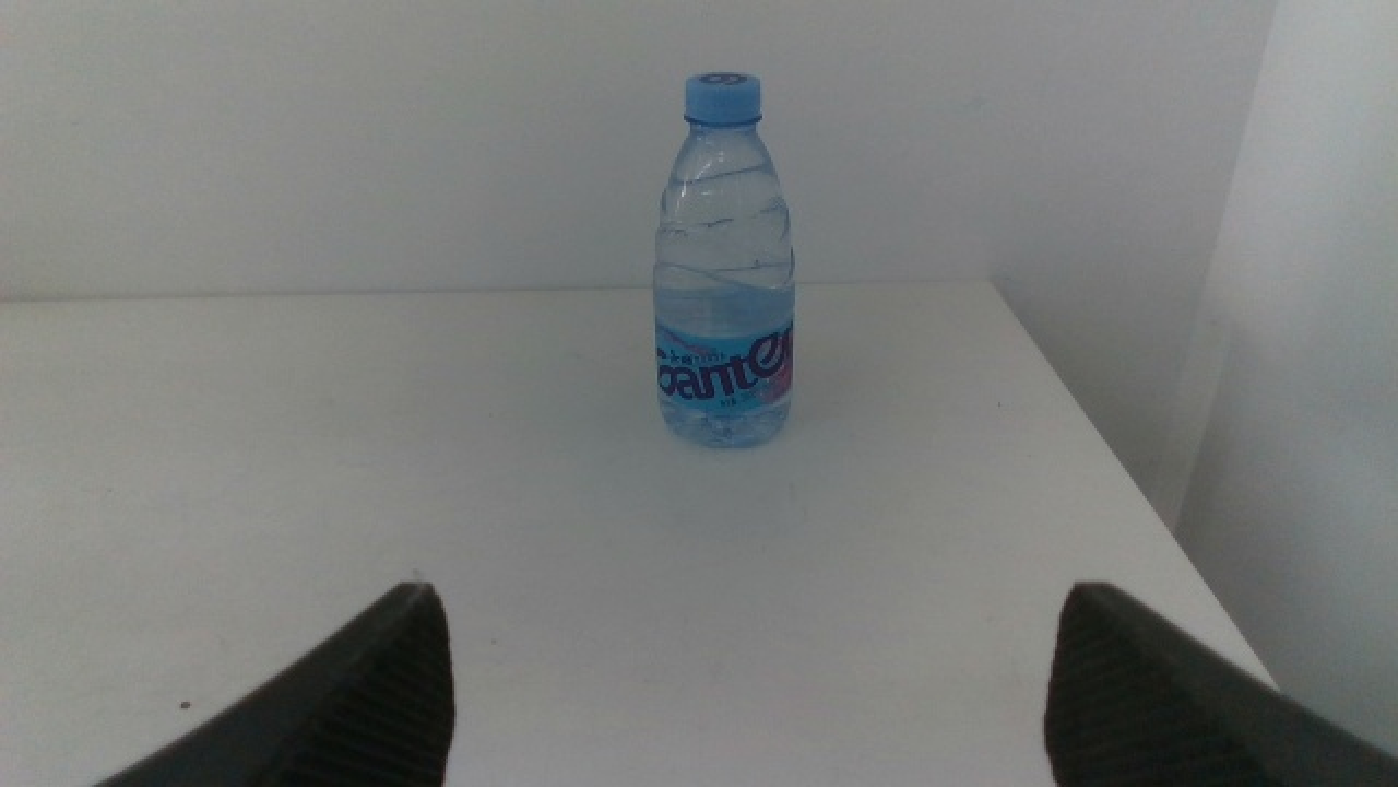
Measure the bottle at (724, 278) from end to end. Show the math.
Physical size ≈ 16.3 cm
Edge pixels: (724, 73), (724, 444)
Size in pixels = 444 - 73 = 371 px
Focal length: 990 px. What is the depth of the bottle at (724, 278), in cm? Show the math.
Distance from the camera = focal length * physical size / size in pixels = 990 * 16.3 / 371 = 43.5 cm
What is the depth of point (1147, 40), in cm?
56.6
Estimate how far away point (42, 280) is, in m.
0.631
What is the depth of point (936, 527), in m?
0.412
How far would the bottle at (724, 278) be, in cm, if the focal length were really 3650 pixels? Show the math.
Distance from the camera = focal length * physical size / size in pixels = 3650 * 16.3 / 371 = 160.4 cm
